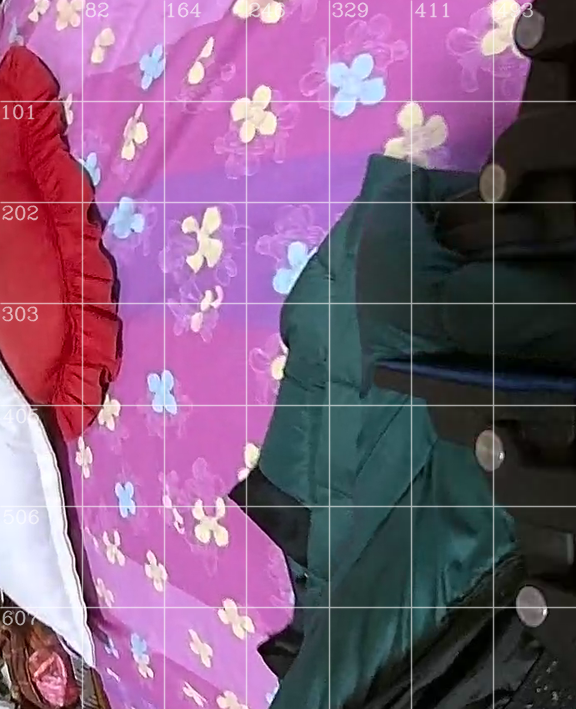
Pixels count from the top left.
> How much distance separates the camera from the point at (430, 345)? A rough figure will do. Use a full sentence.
Relative to the camera, the point at (430, 345) sits at a depth of 10 cm.
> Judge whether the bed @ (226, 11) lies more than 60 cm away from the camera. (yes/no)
no
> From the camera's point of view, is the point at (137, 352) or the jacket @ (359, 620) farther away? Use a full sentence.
Between the point at (137, 352) and the jacket @ (359, 620), the one that lies farther from the camera is the point at (137, 352).
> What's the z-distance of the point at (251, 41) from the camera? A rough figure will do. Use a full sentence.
The camera depth at the point at (251, 41) is 29 cm.
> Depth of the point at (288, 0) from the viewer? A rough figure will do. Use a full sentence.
By my estimate, the point at (288, 0) is 27 cm from the camera.
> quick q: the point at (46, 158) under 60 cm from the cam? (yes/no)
yes
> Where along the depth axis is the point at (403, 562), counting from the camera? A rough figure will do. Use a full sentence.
By my estimate, the point at (403, 562) is 15 cm from the camera.
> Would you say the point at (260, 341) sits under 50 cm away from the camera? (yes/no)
yes
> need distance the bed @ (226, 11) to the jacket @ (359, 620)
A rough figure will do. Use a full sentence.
distance from the bed @ (226, 11) to the jacket @ (359, 620) is roughly 36 cm
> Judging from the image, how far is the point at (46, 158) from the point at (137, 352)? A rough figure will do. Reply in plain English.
Straight-line distance, the point at (46, 158) to the point at (137, 352): 22 cm.
